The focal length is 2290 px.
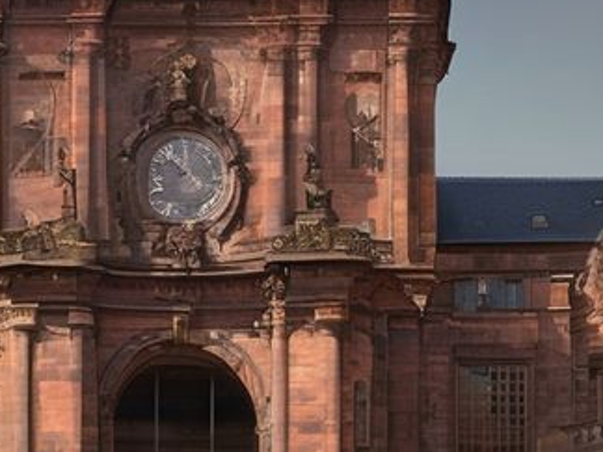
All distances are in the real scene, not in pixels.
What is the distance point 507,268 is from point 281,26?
12.3 metres

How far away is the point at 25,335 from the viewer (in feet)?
199

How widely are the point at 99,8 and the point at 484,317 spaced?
52.3 feet

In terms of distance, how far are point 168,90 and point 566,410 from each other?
15.9 meters

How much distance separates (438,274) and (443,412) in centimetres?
465

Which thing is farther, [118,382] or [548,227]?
[548,227]

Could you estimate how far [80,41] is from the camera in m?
64.7

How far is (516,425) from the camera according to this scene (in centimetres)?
6970

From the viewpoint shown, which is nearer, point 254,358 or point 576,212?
point 254,358

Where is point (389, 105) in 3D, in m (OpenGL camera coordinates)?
(2.52, 3.46, -65.62)

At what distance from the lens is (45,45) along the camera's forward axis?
213ft

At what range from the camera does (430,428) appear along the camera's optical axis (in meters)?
68.3

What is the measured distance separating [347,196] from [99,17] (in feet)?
28.4

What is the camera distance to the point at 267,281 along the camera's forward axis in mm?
61275

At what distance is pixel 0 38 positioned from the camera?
64722mm

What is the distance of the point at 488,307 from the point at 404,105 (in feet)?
30.7

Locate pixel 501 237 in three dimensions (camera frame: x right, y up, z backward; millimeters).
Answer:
(6395, -361, -73511)

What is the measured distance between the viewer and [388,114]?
6568 centimetres

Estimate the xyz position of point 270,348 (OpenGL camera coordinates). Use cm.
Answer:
(-83, -331, -6161)

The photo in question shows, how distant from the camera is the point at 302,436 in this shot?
60377 millimetres
